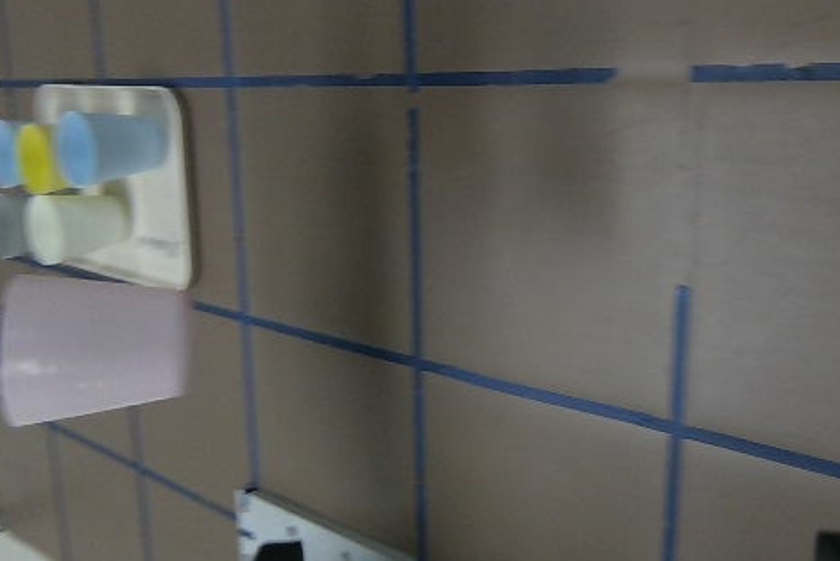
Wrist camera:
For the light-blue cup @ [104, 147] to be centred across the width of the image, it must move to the right.
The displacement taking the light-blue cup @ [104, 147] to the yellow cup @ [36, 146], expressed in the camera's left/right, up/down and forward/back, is 11 centimeters to the left, 1 centimeter up and 7 centimeters forward.
